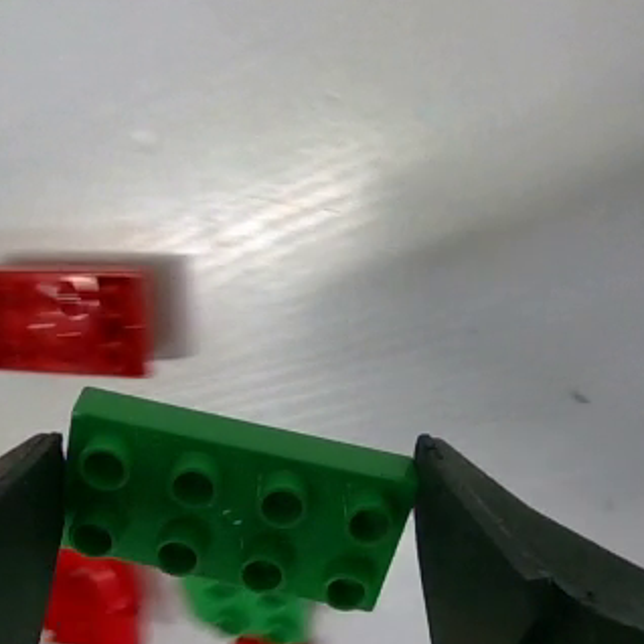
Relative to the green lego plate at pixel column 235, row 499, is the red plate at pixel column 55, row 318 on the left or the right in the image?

left

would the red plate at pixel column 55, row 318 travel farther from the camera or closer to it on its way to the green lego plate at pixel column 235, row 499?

closer

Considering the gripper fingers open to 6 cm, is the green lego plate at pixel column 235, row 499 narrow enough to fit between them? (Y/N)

Y

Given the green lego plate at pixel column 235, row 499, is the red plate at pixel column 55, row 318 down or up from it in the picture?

up

